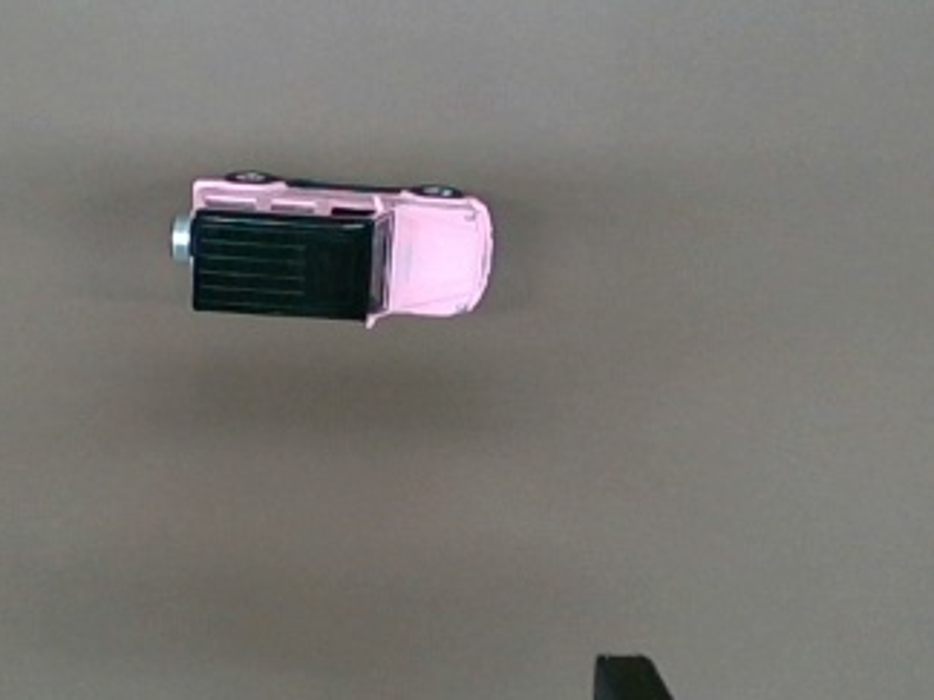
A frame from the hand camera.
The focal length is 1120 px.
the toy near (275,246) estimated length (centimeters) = 12.1
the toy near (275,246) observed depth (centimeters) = 41.2
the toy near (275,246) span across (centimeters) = 5.0
